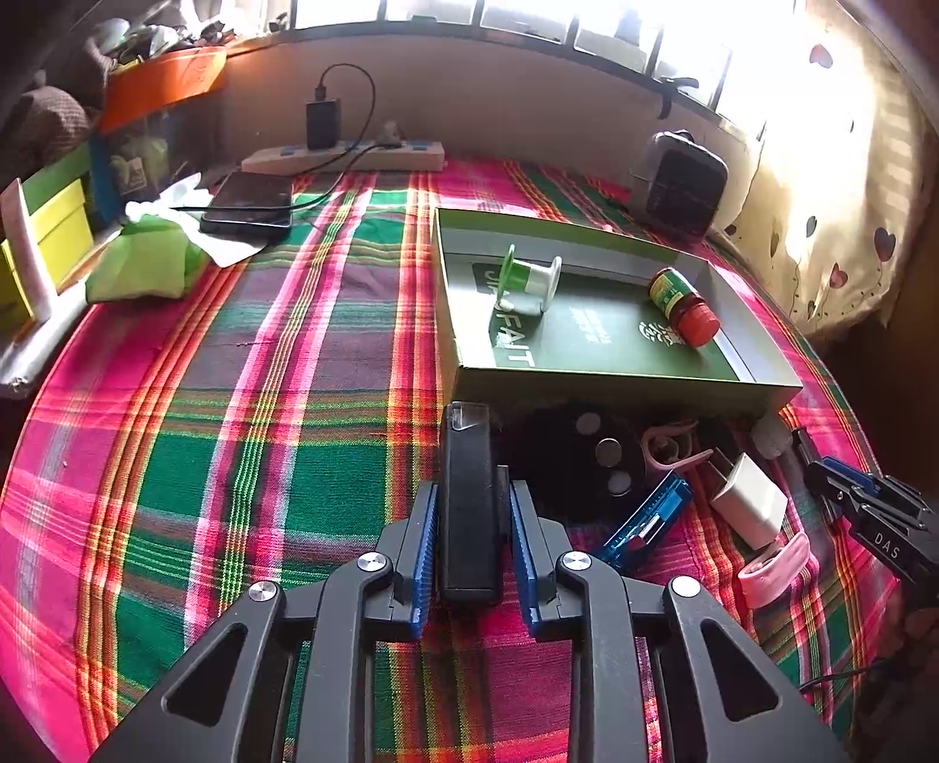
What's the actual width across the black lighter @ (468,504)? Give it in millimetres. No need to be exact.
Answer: ~18 millimeters
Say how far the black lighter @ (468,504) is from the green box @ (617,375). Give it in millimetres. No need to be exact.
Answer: ~77 millimeters
